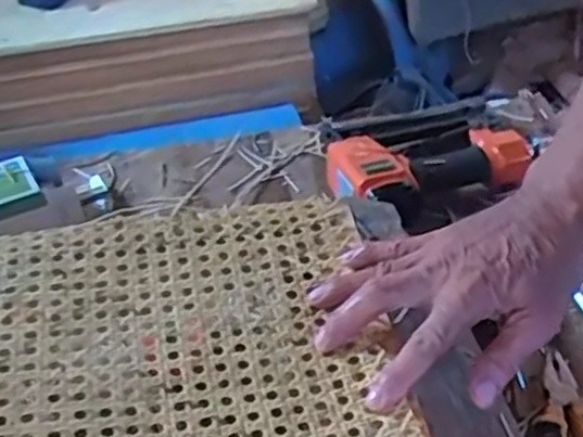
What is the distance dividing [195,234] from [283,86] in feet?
5.369

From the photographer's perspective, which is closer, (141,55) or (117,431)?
(117,431)

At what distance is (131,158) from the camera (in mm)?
824

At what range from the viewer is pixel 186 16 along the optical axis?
1.955m

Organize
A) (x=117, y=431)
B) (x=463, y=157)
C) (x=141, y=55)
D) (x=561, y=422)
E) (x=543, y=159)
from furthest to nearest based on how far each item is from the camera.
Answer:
1. (x=141, y=55)
2. (x=463, y=157)
3. (x=561, y=422)
4. (x=543, y=159)
5. (x=117, y=431)

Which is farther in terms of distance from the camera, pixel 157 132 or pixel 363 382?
pixel 157 132

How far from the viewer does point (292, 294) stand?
1.721ft

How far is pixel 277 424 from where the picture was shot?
44.6cm

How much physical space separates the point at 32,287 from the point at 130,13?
1.483m

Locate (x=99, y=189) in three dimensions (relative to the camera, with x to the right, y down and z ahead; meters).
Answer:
(-0.187, -0.027, 0.770)

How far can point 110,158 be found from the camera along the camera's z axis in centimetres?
81.2

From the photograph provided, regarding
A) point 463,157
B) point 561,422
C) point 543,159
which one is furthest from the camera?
point 463,157

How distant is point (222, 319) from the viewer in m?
0.507

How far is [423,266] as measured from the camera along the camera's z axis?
18.98 inches

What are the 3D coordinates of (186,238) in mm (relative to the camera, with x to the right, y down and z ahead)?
(-75, 15, 554)

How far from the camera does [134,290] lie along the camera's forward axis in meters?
0.516

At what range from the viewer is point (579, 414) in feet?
1.798

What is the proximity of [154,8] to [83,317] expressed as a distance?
1559mm

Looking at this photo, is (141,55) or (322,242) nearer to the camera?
(322,242)

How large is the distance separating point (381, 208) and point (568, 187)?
0.213 m

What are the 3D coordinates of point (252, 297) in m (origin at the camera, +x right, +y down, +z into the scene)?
(-0.026, 0.055, 0.522)

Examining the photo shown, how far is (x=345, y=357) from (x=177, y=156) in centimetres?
41.3

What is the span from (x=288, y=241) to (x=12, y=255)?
0.614 feet
